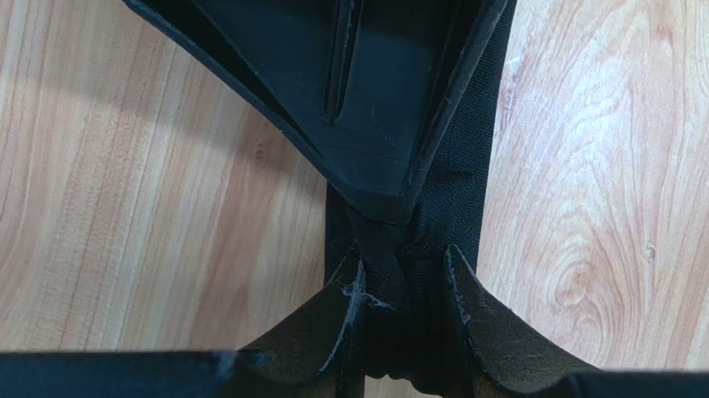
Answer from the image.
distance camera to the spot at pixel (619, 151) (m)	0.154
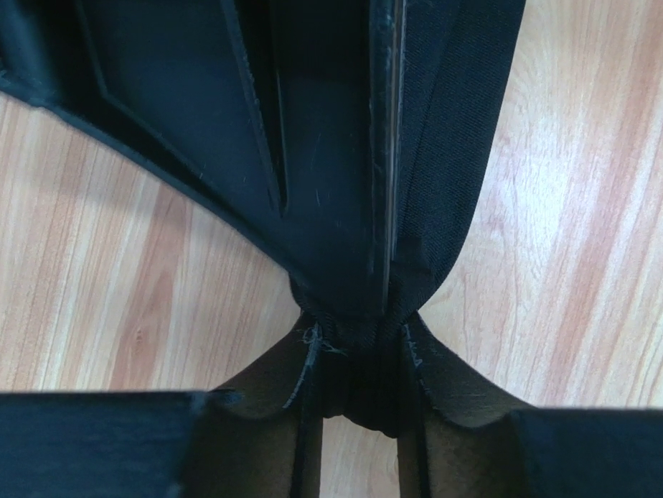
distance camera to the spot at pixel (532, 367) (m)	0.147
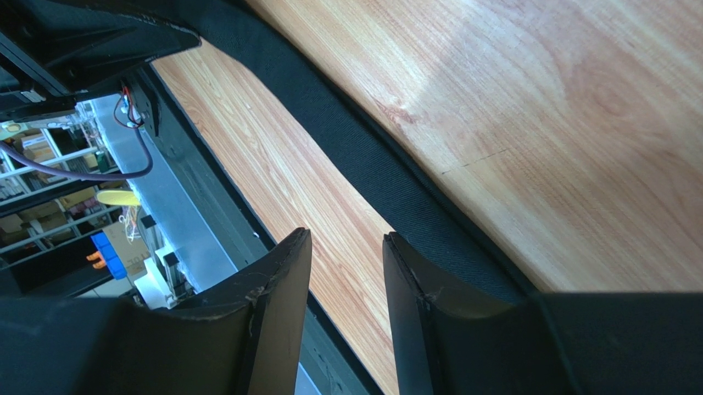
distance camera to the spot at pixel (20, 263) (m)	3.904
